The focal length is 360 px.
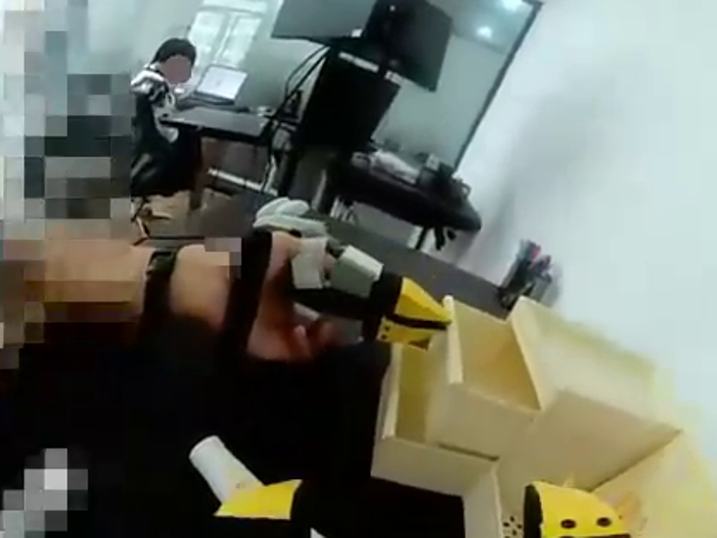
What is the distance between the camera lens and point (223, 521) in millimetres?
77

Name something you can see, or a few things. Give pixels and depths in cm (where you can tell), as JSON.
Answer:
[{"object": "person", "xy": [159, 114]}, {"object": "desk", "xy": [392, 192], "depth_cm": 138.6}, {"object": "large dark monitor", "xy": [405, 31], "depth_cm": 105.8}, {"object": "bright window", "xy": [228, 31]}]

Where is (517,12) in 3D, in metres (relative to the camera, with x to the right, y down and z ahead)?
(1.001, -1.887, 1.962)

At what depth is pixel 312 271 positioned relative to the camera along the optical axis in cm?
27.3

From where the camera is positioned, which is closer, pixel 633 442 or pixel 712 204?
pixel 633 442

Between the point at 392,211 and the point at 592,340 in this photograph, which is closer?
the point at 592,340

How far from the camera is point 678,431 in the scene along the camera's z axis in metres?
0.19

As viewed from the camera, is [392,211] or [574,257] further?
[392,211]

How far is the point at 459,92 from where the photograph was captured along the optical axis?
2300mm

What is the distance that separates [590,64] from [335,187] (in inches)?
37.89

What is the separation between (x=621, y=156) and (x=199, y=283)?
778 millimetres

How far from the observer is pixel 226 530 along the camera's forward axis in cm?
7.3

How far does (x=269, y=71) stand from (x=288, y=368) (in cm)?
271.7

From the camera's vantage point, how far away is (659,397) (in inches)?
9.84

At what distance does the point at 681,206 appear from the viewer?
15.11 inches

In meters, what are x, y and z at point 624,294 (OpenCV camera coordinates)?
(0.412, 0.027, 0.463)

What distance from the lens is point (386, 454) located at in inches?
9.87

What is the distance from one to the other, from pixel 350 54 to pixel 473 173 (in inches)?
43.98
